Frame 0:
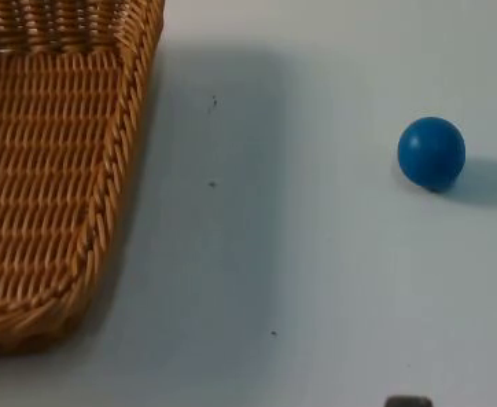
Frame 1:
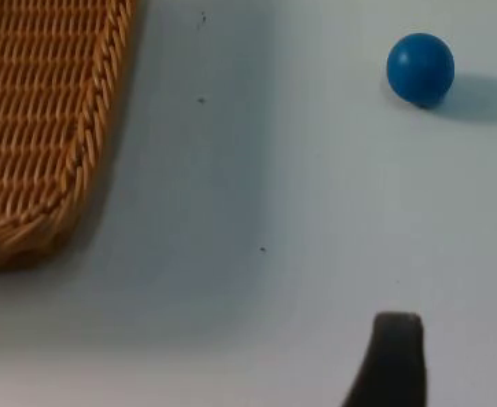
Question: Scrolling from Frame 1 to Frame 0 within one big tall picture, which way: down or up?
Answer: up

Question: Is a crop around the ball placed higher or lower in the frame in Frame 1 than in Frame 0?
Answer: higher

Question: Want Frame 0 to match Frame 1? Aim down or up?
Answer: down

